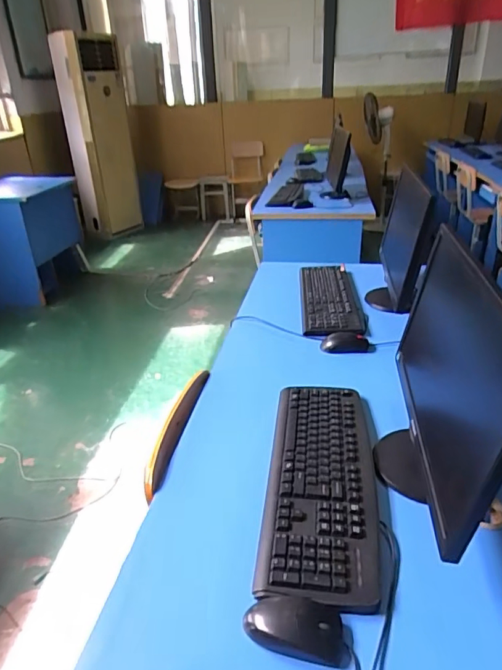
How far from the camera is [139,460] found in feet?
6.541

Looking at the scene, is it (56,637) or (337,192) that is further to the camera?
(337,192)

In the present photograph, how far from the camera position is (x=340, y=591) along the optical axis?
58.1cm

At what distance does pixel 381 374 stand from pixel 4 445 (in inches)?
71.46

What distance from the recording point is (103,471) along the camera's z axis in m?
1.951

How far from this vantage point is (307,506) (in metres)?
0.695

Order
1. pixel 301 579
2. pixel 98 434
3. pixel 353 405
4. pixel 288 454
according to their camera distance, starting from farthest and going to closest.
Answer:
pixel 98 434 > pixel 353 405 > pixel 288 454 > pixel 301 579

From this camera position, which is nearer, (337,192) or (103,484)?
(103,484)

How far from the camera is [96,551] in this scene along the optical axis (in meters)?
1.636

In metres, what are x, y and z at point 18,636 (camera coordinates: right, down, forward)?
(-0.662, 0.860, 1.357)

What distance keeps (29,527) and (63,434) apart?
56.2 centimetres

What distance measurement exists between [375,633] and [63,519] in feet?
4.848

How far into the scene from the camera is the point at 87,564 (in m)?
1.591

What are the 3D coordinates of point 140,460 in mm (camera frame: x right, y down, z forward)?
(-462, 527, 1999)

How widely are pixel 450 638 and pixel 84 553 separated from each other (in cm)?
137.4

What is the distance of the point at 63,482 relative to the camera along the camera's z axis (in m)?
1.897

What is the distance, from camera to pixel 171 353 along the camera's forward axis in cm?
280.3

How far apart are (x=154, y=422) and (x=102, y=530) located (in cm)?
56.5

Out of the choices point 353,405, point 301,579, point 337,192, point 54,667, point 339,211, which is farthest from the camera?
point 337,192

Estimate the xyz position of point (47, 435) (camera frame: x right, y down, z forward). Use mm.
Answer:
(-983, 488, 2303)

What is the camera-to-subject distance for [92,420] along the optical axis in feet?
7.263

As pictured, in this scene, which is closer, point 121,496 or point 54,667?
point 54,667

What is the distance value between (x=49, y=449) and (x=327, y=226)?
174.4 centimetres
